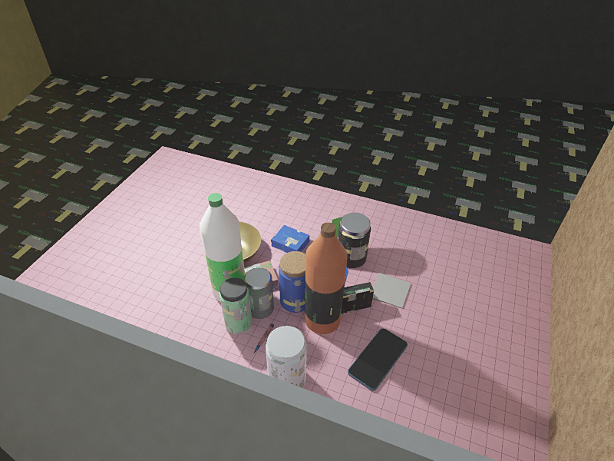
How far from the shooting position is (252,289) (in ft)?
3.496

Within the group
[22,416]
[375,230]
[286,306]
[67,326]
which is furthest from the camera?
[375,230]

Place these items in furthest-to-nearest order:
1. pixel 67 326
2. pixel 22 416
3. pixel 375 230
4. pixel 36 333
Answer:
pixel 375 230 → pixel 22 416 → pixel 36 333 → pixel 67 326

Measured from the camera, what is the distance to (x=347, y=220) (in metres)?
1.207

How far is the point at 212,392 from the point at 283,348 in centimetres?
43.6

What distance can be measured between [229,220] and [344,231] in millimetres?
316

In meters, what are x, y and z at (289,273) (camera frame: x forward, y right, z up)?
(1.062, -0.039, -0.099)

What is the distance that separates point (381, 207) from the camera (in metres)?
1.456

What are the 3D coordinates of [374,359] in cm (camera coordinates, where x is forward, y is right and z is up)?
(106.1, 15.3, -29.4)

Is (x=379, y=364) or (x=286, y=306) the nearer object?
(x=379, y=364)

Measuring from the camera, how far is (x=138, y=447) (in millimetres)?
759

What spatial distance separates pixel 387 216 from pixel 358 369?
0.537 m

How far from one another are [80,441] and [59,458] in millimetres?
293

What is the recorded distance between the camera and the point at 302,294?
111.1cm

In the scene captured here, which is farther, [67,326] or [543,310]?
[543,310]

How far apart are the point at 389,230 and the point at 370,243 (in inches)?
3.18

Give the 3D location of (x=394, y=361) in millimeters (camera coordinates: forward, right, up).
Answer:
(1059, 199, -297)

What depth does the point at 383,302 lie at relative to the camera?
1.189 m

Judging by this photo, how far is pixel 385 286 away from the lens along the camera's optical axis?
1.220 metres

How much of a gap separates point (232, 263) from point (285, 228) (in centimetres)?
28.4

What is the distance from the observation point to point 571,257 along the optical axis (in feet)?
3.702

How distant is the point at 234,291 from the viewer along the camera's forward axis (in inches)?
40.61
